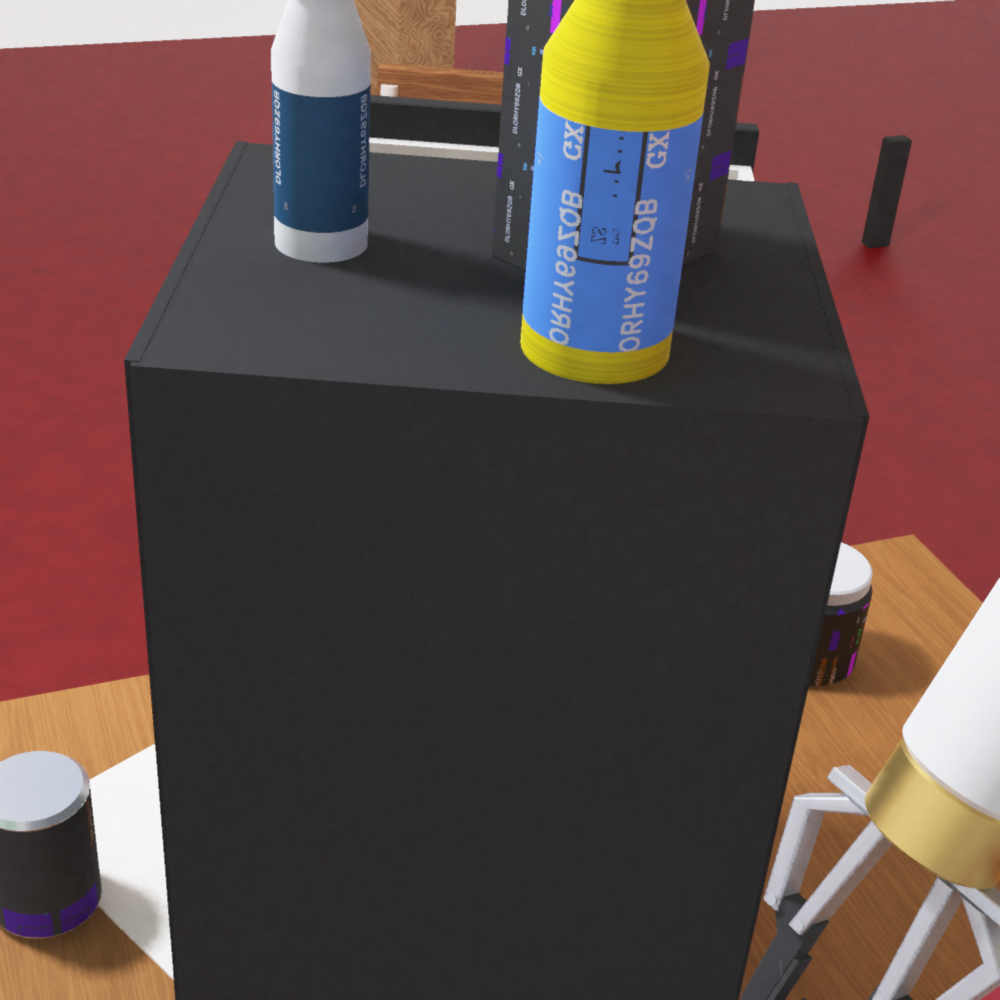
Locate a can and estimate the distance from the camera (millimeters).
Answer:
(46, 845), 1010 millimeters

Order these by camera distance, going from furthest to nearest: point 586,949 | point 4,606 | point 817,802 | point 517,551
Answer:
point 4,606 > point 586,949 > point 517,551 > point 817,802

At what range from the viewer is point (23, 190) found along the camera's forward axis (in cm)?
410.7

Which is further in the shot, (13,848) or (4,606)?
(4,606)

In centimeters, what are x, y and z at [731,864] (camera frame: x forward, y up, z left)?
(78.4, -18.3, -11.7)

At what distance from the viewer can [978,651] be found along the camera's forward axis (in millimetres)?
564

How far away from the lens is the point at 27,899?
3.389 ft

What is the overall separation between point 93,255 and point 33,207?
338 millimetres

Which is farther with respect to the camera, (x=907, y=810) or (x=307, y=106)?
(x=307, y=106)

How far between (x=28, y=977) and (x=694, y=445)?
25.49 inches

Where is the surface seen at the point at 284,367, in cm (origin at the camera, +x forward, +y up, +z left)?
(64.7, 5.5, 9.0)

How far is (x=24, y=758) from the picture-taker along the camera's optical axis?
1047 millimetres

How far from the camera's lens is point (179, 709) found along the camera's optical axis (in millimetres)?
743

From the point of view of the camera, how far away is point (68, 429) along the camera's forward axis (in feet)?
10.285

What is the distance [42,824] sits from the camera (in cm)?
100.2

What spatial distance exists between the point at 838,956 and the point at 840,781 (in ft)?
1.728

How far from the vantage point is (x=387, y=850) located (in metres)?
0.789

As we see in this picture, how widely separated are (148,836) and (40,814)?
0.150 m
